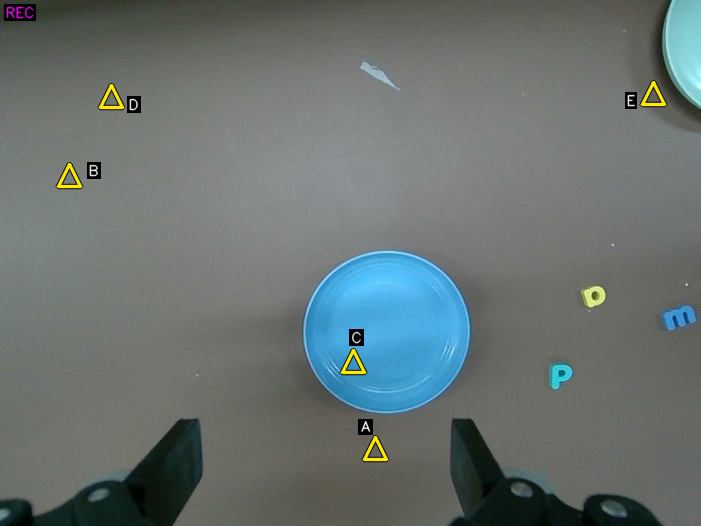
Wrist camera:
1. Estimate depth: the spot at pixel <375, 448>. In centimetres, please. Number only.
54.0
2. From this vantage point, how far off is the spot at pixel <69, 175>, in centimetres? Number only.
50.7
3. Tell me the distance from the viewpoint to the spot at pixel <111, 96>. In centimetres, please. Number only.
49.9
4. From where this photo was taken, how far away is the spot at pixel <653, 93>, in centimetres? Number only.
50.5
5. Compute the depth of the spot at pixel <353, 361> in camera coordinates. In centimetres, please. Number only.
52.3
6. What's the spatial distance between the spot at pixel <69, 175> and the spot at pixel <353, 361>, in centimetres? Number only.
41.3
